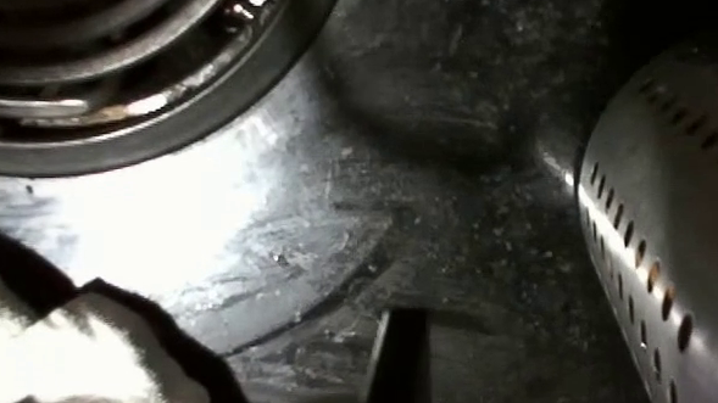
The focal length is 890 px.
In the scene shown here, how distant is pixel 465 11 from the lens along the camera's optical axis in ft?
0.999

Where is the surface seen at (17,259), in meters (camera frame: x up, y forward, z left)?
(-0.021, 0.340, 0.119)

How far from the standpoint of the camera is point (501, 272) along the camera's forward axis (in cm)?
32.5

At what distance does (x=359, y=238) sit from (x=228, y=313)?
0.056m

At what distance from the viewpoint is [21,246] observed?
1.112 ft

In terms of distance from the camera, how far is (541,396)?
0.335 meters

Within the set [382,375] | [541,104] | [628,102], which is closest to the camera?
[382,375]

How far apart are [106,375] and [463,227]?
0.436ft

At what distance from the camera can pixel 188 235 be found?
0.333 m

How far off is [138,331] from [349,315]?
0.241ft

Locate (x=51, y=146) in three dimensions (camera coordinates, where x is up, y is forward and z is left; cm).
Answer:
(1.8, 32.6, 10.2)

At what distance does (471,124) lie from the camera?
31.3 centimetres

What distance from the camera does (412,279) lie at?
32.9cm

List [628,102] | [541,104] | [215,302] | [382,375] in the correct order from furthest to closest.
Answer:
[215,302]
[541,104]
[628,102]
[382,375]

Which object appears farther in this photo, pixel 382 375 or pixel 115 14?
pixel 115 14

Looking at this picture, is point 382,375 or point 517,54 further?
point 517,54

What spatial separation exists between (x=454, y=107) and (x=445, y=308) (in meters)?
0.075

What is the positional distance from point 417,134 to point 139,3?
0.099 meters

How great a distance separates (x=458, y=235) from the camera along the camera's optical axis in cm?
32.3

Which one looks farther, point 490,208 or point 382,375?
point 490,208

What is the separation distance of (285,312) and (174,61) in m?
0.096

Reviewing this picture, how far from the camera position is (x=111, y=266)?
0.338 meters

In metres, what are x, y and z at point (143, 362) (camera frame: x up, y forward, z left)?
(-0.056, 0.323, 0.073)
